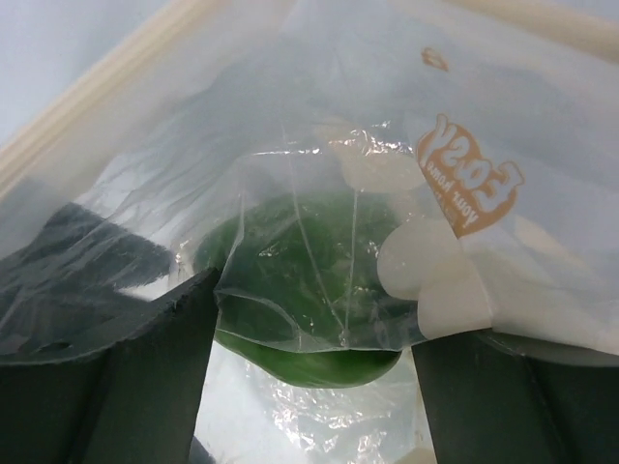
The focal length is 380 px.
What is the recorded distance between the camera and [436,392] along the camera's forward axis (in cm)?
10.9

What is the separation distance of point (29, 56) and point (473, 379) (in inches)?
13.87

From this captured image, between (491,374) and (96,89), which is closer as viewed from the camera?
(491,374)

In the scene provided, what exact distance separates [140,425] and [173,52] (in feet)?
0.697

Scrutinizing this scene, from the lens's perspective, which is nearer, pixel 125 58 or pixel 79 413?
pixel 79 413

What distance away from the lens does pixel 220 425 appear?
24.9 cm

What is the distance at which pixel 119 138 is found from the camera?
24.8 centimetres

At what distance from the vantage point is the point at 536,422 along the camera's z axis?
0.062 metres

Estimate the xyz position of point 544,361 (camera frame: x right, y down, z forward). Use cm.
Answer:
(3.7, 2.1, 6.1)

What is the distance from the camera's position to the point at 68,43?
0.843 ft

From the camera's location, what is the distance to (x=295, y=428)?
0.217 metres

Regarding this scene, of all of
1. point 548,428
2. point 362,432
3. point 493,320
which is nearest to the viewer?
point 548,428

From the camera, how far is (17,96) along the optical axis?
0.291 meters

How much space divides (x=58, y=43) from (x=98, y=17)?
4.4 cm

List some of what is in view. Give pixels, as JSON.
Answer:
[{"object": "dark green fruit", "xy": [291, 243]}]

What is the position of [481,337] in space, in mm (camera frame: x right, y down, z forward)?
(37, 23, 83)

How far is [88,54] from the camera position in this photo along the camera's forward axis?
0.820ft
